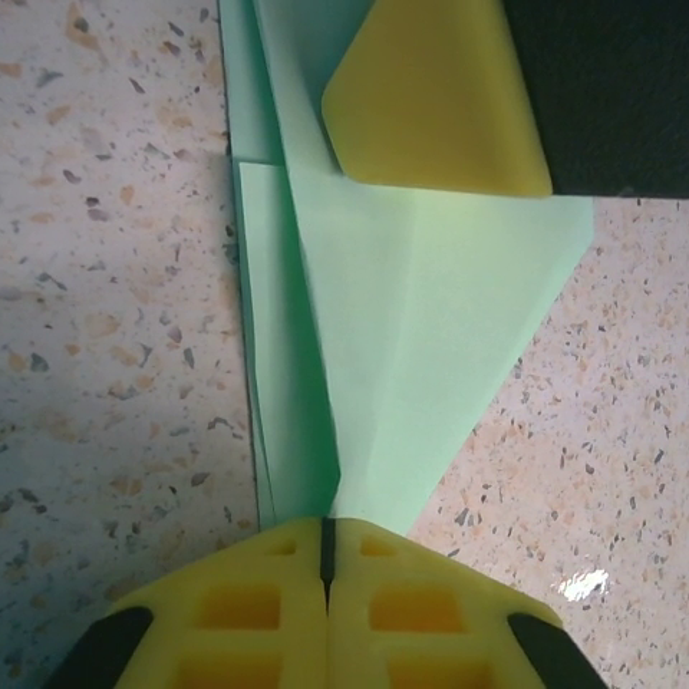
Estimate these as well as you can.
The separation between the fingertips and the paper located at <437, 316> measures 0.049 metres.
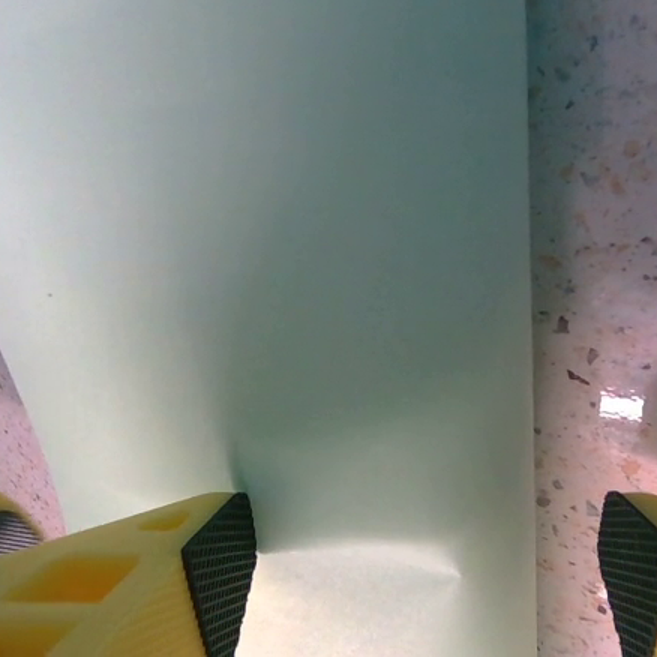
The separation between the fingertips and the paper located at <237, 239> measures 0.054 metres.
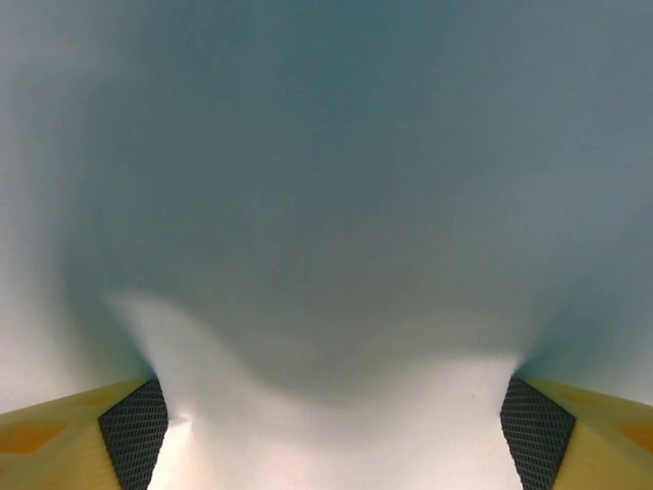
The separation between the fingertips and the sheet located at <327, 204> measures 0.048 metres.
